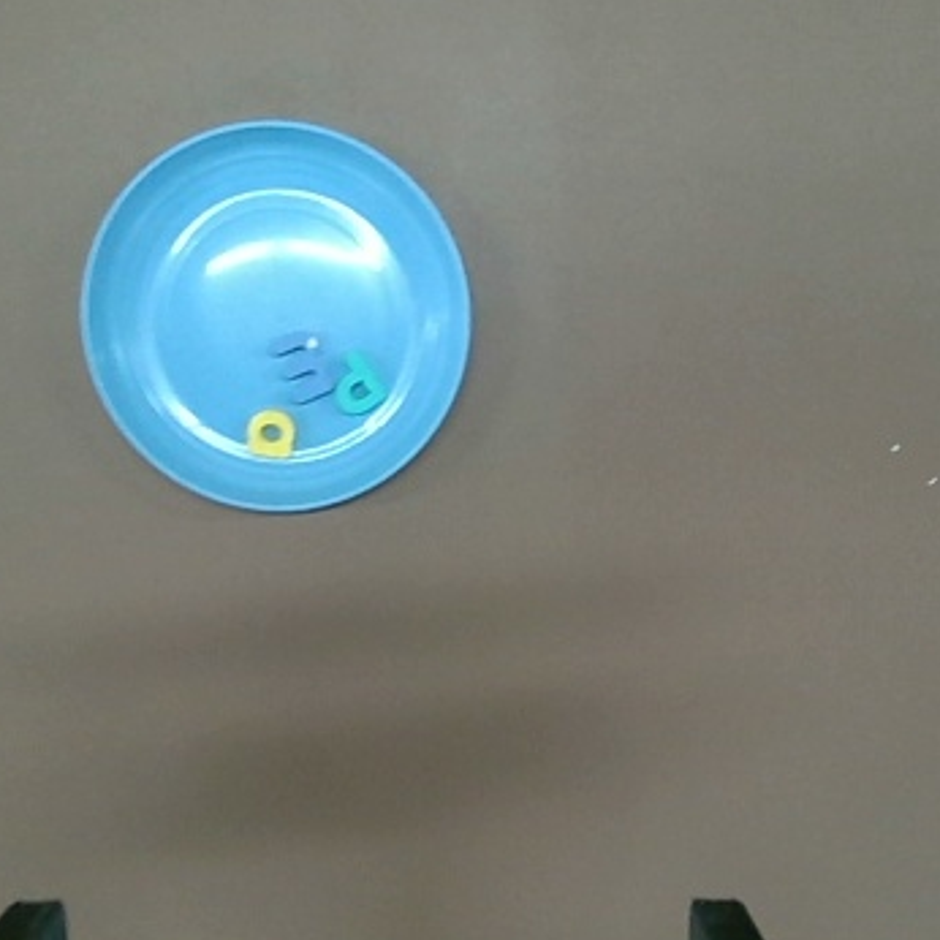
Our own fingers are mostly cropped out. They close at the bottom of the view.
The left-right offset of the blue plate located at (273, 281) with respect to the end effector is 8.3 cm left.
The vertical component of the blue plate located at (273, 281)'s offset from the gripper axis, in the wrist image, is 15.6 cm up.
